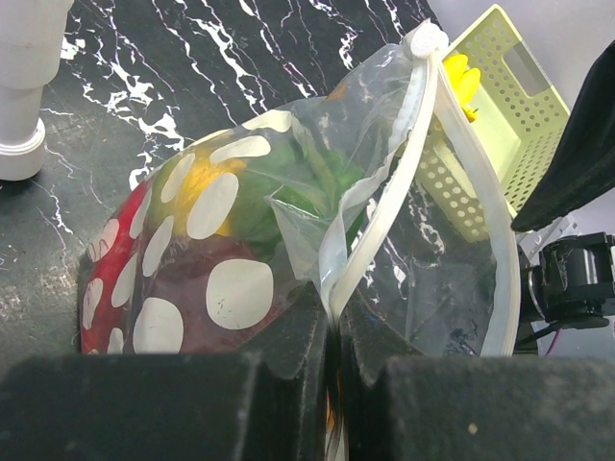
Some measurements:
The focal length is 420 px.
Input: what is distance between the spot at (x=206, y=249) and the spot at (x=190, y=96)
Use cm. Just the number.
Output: 22.8
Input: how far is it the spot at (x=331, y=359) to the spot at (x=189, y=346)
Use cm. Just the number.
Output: 8.2
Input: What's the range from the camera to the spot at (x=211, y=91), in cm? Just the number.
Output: 37.1
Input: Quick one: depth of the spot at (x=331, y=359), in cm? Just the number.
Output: 10.0
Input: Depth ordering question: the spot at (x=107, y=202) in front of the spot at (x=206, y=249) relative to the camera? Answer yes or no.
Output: No.
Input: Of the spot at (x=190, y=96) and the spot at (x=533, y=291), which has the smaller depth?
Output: spot at (x=190, y=96)
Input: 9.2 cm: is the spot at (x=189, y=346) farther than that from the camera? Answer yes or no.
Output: Yes.
